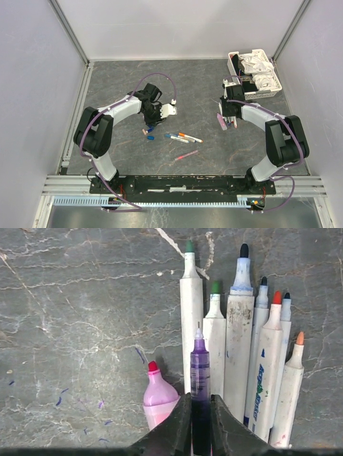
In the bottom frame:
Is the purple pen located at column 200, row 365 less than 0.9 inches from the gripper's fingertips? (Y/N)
N

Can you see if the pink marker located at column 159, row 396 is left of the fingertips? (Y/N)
Y

